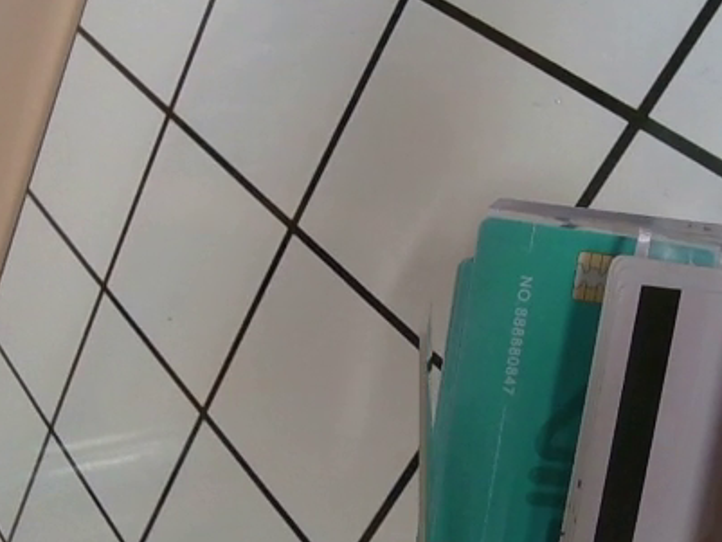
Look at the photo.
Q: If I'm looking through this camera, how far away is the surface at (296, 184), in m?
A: Around 0.289 m.
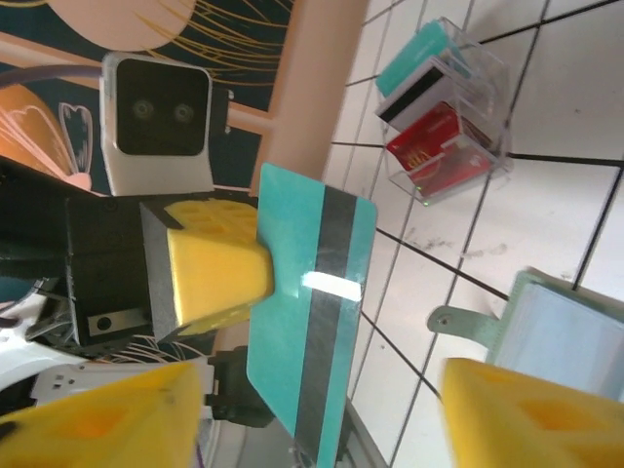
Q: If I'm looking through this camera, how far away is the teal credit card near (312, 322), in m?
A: Around 0.110 m.
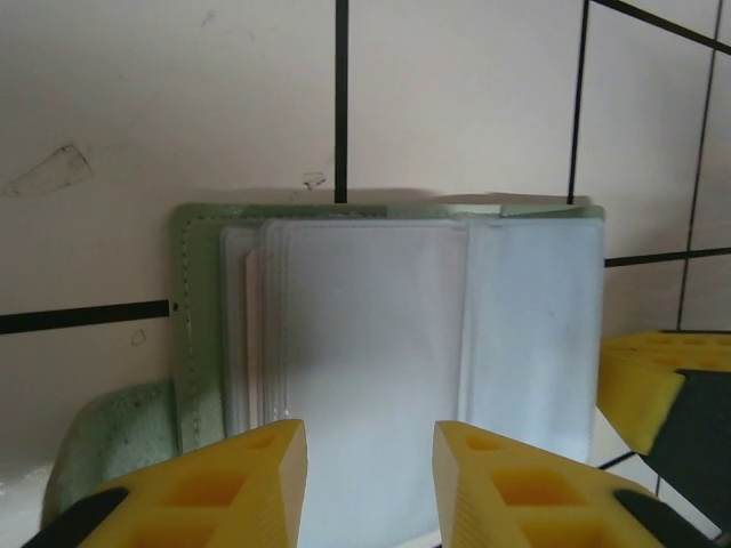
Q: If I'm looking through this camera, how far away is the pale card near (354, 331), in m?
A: Around 0.119 m.
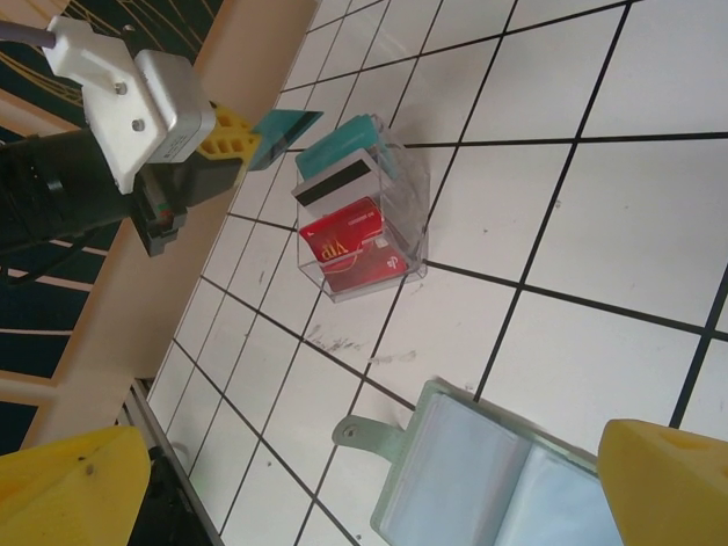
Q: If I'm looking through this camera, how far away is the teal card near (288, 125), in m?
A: Around 0.326 m.
